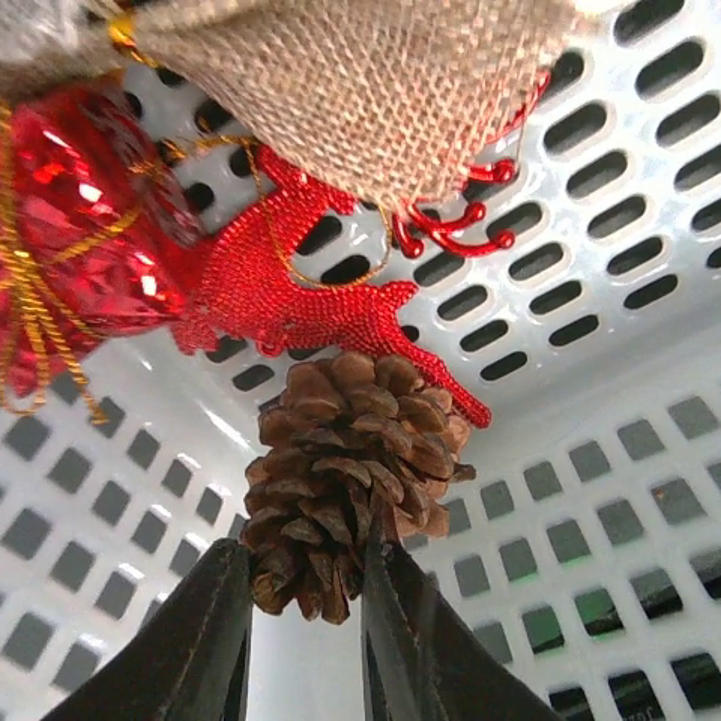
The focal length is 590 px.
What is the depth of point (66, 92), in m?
0.079
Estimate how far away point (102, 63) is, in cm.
8.4
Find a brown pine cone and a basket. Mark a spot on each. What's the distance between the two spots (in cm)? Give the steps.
Brown pine cone: at (356, 431), depth ≈ 10.6 cm
Basket: at (2, 547), depth ≈ 9.9 cm
Offset in the image plane ≈ 6.3 cm
Depth offset = 10.6 - 9.9 = 0.7 cm
Total distance = sqrt(offset in the image plane^2 + depth offset^2) = sqrt(6.3^2 + 0.7^2) = 6.3 cm
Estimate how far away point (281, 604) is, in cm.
10.0
